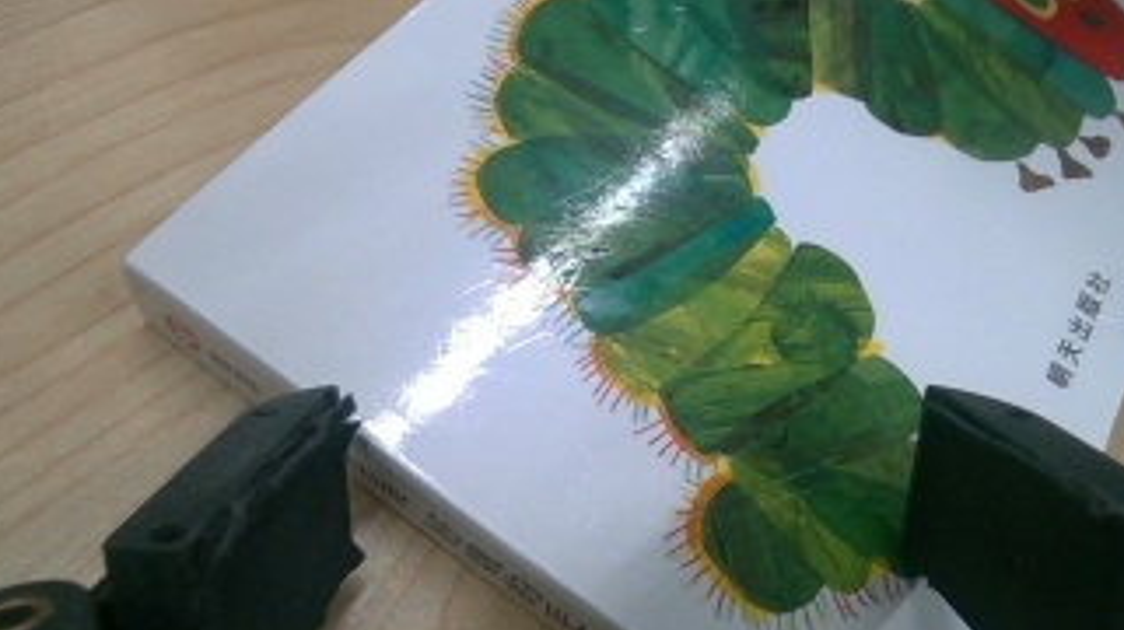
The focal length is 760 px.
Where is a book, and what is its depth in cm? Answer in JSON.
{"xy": [670, 208], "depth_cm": 11.2}
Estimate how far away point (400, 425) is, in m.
0.089
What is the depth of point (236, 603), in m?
0.064
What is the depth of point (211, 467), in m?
0.068
